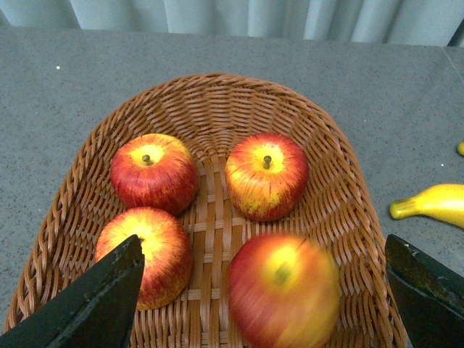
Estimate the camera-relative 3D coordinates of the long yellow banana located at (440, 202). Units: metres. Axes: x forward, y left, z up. (0.266, -0.194, -0.023)
